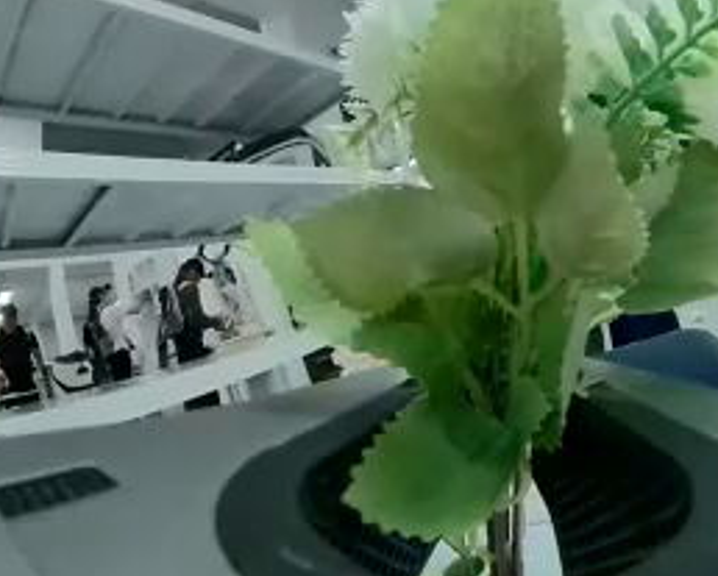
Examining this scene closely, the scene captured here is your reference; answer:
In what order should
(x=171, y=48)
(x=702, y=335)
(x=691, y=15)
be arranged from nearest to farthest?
1. (x=691, y=15)
2. (x=702, y=335)
3. (x=171, y=48)

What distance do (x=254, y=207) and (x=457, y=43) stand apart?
1.338 m

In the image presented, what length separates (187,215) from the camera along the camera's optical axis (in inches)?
49.26

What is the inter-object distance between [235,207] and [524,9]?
51.41 inches

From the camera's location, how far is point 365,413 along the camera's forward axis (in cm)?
8.5

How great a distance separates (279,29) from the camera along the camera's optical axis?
1947mm

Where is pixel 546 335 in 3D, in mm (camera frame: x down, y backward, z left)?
(11, -80, -36)

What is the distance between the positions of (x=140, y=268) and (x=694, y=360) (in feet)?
16.376

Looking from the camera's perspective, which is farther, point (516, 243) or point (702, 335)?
point (702, 335)

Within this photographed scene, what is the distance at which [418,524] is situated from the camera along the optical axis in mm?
91

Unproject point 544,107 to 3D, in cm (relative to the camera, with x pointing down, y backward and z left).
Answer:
(-2.9, -6.0, -3.0)

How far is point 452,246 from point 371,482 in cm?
4.9

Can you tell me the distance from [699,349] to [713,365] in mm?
39

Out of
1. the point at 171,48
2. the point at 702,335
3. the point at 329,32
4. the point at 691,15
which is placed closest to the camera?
the point at 691,15

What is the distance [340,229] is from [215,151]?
1890 millimetres

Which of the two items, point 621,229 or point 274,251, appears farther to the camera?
point 274,251

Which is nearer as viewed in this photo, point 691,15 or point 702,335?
point 691,15

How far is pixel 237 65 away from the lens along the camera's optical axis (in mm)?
1248

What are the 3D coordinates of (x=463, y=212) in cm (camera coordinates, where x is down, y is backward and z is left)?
(-1.3, -7.6, -1.9)

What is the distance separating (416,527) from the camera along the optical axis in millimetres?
90

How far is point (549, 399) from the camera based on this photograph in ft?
0.270

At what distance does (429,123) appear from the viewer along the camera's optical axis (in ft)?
0.233

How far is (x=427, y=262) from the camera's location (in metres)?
0.077
